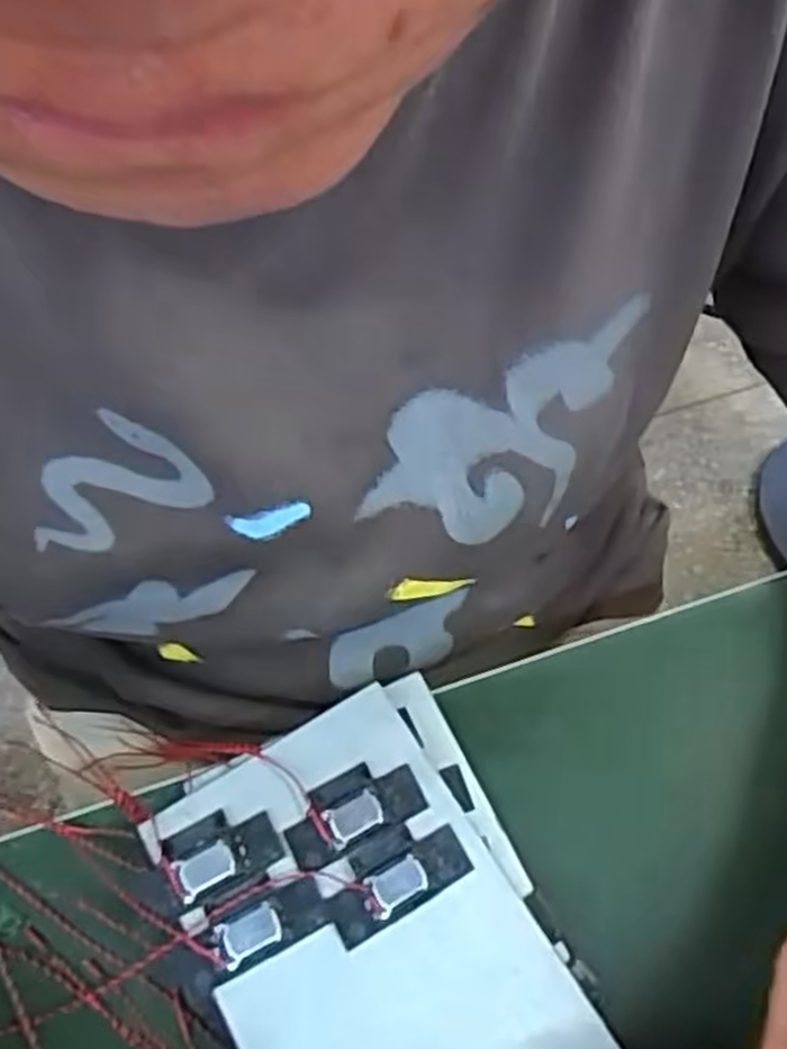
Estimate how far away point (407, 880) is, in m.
0.245
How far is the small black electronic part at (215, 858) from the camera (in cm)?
25.0
